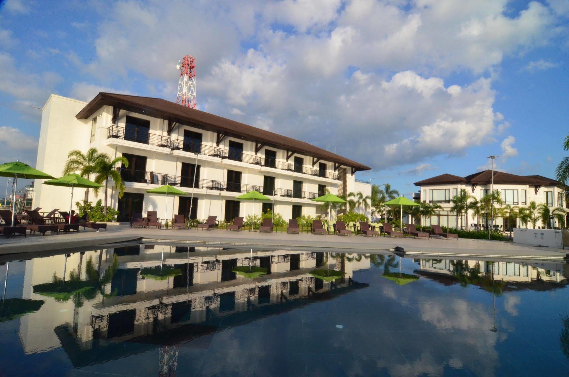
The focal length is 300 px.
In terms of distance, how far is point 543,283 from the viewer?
7637 mm

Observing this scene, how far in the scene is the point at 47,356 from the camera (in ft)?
10.3

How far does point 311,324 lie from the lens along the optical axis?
4250 millimetres

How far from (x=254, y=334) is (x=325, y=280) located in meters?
3.49

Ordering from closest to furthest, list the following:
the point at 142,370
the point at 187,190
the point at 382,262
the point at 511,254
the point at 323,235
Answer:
the point at 142,370 → the point at 382,262 → the point at 511,254 → the point at 323,235 → the point at 187,190

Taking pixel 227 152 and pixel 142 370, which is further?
pixel 227 152

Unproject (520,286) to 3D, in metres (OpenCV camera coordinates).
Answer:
(5.70, 2.36, 7.16)

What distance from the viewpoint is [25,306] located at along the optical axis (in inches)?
180

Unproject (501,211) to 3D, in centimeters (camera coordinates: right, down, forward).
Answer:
(2461, 262, 3366)

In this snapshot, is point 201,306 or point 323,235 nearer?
point 201,306

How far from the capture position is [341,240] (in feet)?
51.2

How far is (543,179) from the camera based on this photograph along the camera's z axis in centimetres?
3772

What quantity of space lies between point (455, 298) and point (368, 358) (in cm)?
346

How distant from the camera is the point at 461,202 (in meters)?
31.9

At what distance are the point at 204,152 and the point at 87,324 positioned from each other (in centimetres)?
2115

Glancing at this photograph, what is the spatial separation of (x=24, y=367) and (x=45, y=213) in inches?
791

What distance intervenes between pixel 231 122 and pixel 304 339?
2731 cm

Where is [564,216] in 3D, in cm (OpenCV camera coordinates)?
(3130, 315, 3309)

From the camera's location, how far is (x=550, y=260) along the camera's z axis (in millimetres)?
12484

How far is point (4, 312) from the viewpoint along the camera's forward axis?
433cm

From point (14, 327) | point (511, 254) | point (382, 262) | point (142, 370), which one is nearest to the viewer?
point (142, 370)

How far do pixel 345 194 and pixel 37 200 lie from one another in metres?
29.1

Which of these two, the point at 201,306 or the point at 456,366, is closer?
the point at 456,366
